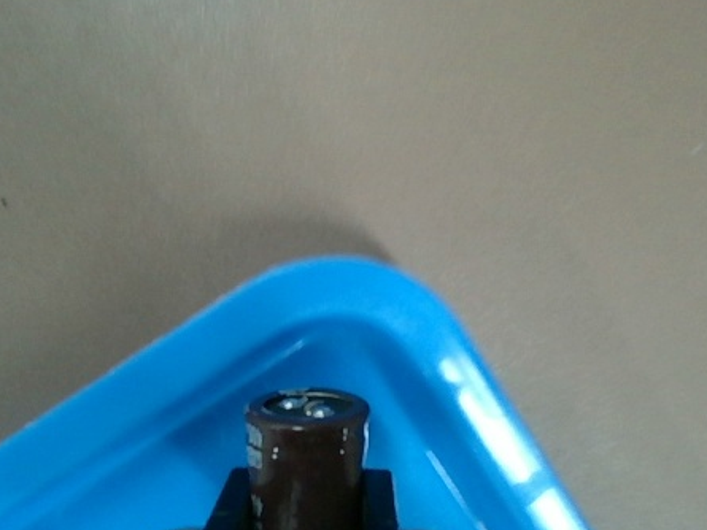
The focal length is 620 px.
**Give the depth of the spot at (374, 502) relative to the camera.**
13.9 cm

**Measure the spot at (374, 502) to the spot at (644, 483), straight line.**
9.6 cm

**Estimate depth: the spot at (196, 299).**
17.1 cm

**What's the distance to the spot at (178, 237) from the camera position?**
17.0 cm

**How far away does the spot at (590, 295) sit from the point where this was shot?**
17.9 cm

